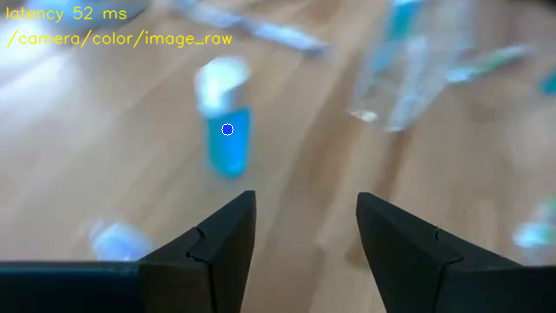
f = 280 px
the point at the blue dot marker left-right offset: left: 4.3 centimetres
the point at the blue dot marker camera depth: 17.3 centimetres
